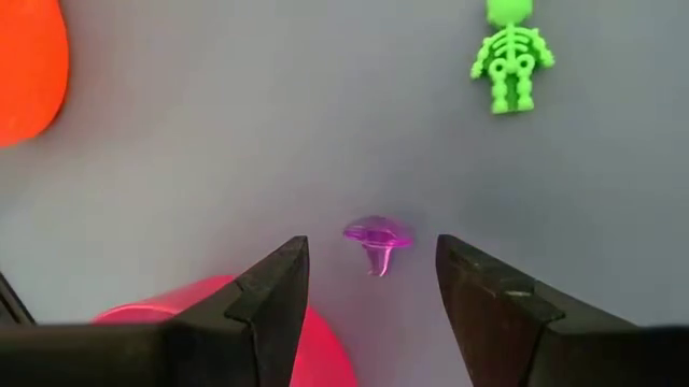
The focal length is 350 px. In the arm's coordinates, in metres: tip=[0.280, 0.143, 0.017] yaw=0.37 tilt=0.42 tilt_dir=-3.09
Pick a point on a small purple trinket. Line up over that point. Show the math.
Small purple trinket: at (381, 234)
Spot straight below the gripper: (391, 233)
Gap right in the picture: about -0.003 m
Gap up in the picture: about -0.001 m
Picture right, in the arm's axes = (cos(yaw), sin(yaw)) = (cos(0.37), sin(0.37)) = (0.932, 0.362)
Picture up, in the arm's axes = (-sin(yaw), cos(yaw)) = (-0.362, 0.932)
Move = gap right * picture right + gap up * picture up = -0.003 * (0.932, 0.362) + (-0.001) * (-0.362, 0.932) = (-0.002, -0.002) m
Goal = tip + move = (0.280, 0.143) + (-0.002, -0.002) = (0.278, 0.141) m
Length of the move = sqrt((-0.002)^2 + (-0.002)^2) = 0.003 m
Lined up before the move (within 0.02 m)? 0.003 < 0.02, so yes
